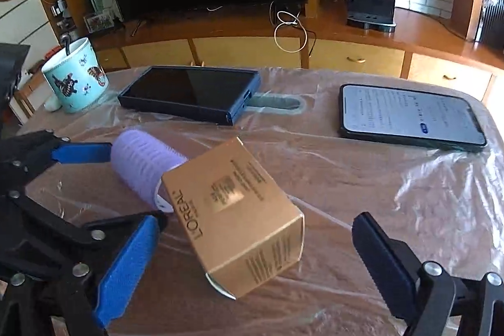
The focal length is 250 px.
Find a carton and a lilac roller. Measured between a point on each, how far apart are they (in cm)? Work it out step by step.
Carton: at (245, 229), depth ≈ 9.4 cm
Lilac roller: at (140, 159), depth ≈ 16.2 cm
Gap in the image plane ≈ 7.9 cm
Depth gap = 16.2 − 9.4 = 6.8 cm
Distance = √(gap in the image plane² + depth gap²) = √(7.9² + 6.8²) = 10.4 cm
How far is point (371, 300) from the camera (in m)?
0.112
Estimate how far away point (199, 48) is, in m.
1.209
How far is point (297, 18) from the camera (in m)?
1.078
